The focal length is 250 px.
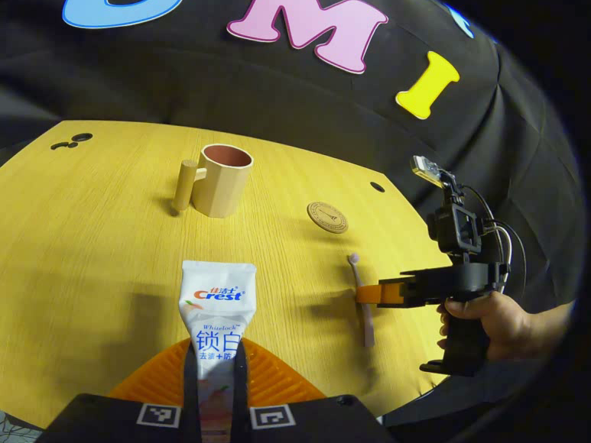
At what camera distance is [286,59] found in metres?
0.464

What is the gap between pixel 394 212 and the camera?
2.119 feet

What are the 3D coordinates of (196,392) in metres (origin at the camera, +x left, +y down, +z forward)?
(0.032, 0.077, 0.068)

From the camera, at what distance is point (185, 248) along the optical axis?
288 millimetres

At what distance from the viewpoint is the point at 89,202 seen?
26.4cm

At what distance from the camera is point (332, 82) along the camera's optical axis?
53.8 centimetres

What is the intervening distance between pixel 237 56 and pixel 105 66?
31.8 cm

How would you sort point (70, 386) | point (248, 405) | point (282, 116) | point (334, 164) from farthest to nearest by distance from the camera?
point (334, 164)
point (282, 116)
point (70, 386)
point (248, 405)

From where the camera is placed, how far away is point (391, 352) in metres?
0.299

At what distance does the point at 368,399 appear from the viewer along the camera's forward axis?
0.746 ft

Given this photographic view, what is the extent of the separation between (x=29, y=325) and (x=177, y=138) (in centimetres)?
53.8

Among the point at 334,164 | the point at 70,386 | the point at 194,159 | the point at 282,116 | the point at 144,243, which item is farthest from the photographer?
the point at 334,164

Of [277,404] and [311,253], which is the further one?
[311,253]

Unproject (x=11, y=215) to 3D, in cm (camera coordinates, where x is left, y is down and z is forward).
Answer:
(39.3, -2.1, 16.7)

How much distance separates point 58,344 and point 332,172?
0.705 meters

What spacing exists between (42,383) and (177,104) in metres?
0.675

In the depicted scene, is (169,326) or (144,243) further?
(144,243)

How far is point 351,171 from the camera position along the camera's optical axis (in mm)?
743

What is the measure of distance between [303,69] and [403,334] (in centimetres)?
65.0

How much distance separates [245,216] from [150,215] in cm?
14.9

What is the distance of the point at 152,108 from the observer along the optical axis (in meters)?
0.487

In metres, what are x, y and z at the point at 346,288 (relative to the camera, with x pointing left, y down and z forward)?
(-0.083, 0.112, 0.360)
